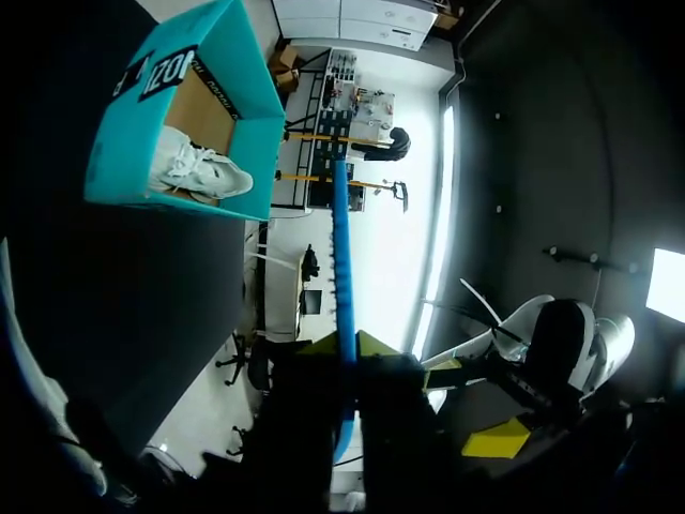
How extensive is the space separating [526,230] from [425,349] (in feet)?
7.31

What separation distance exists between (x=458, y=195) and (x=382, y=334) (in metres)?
2.33

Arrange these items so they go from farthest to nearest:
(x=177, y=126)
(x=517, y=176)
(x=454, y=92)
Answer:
(x=454, y=92) → (x=517, y=176) → (x=177, y=126)

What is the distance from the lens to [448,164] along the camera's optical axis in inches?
105.94

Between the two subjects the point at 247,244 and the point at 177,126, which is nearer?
the point at 177,126

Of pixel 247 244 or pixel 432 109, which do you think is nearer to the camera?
pixel 247 244

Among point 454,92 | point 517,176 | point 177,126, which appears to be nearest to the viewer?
point 177,126

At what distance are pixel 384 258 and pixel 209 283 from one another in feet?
9.08

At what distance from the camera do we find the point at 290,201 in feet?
9.55

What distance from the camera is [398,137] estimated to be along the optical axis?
218.8cm

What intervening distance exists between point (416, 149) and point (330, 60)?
179.9 centimetres

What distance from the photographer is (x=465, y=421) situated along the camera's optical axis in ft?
8.10

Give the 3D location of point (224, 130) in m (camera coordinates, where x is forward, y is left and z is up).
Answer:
(0.445, 0.310, 0.306)

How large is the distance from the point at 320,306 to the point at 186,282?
2684 mm

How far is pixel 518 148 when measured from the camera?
2.19 m

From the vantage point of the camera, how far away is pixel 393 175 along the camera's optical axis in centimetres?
298.0

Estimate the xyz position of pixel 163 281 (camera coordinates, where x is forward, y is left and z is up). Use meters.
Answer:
(0.317, 0.347, -0.055)

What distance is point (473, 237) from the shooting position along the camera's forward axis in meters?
2.96

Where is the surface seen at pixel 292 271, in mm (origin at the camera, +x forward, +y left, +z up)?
(3111, 771, -278)

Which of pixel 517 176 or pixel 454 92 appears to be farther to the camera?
pixel 454 92

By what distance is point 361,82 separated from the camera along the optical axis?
272.4 cm

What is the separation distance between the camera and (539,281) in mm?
1916

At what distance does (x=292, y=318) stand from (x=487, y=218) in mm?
3293
